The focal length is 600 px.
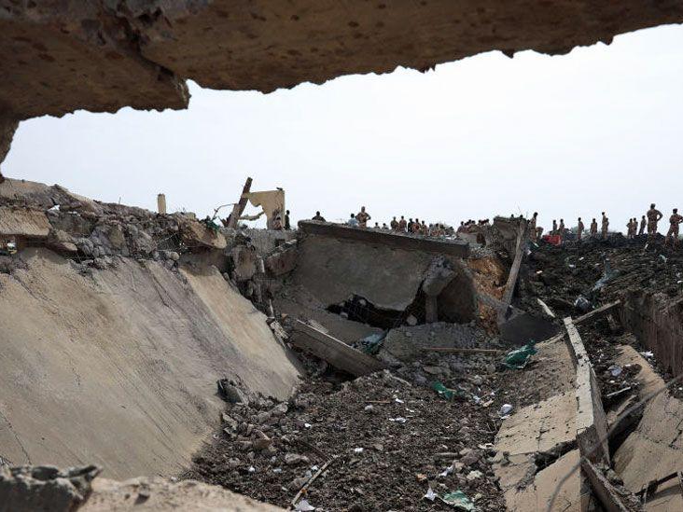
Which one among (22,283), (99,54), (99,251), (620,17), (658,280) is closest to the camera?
(620,17)

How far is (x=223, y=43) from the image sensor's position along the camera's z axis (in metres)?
2.35

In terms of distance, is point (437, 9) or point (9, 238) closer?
point (437, 9)

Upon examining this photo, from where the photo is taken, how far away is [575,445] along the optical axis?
5689 mm

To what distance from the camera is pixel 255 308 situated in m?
10.2

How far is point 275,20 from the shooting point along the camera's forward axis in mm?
2158

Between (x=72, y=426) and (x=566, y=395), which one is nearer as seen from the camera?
(x=72, y=426)

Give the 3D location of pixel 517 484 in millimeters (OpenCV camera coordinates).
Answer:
(1641, 2131, 5501)

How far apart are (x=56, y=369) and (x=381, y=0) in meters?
4.84

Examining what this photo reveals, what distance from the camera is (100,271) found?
23.8ft

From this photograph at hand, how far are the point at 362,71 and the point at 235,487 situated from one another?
426 cm

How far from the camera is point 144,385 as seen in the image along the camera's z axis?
20.9 feet

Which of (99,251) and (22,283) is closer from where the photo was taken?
(22,283)

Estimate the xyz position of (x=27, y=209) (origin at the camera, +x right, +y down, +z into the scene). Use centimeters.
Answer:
(-333, -50, 661)

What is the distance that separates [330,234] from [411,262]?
183cm

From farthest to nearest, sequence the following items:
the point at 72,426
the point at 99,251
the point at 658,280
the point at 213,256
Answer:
1. the point at 658,280
2. the point at 213,256
3. the point at 99,251
4. the point at 72,426

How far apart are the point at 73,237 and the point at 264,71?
5.43 metres

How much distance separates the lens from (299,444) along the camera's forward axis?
6.41 metres

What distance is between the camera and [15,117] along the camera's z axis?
10.6 feet

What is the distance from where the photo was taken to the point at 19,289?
6048mm

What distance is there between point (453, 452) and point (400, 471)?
882mm

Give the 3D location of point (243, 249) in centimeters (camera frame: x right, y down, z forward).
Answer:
(-166, -11, 1041)

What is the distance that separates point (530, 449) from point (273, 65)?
4.98m
